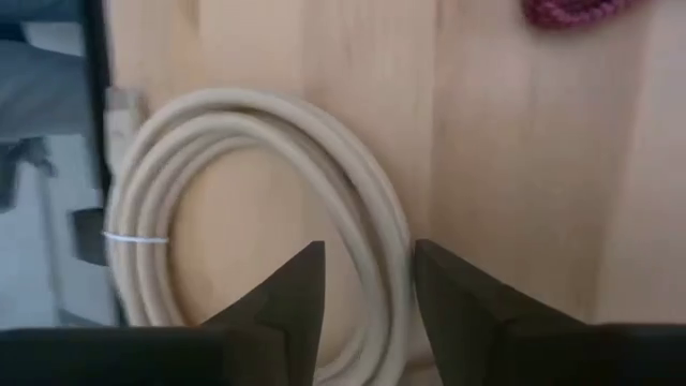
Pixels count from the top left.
1. how far the spot at pixel (471, 347) from the spot at pixel (546, 194)
Use cm.
5.3 cm
2. Compare the depth of the spot at pixel (642, 307) and the spot at pixel (228, 152); which is closer to the camera?
the spot at pixel (642, 307)
3. Quick check: how far is the spot at pixel (352, 173) from the spot at pixel (642, 307)? Use cm.
8.8 cm
4. what's the real distance the spot at pixel (524, 100) to the spot at pixel (314, 253)
Use cm.
7.3 cm
5. ok so the spot at pixel (314, 253) and the spot at pixel (471, 347), which one is further away from the camera in this shot
the spot at pixel (314, 253)
6. Estimate how far from the lens the spot at pixel (352, 173) is. Use cm.
10.7 cm
7. Checking: how far is the spot at pixel (546, 194) from my camera right now? Use cm.
9.9 cm
8. Work out how far the spot at pixel (524, 100) is from the camera's viewpoint. Use cm.
9.8 cm
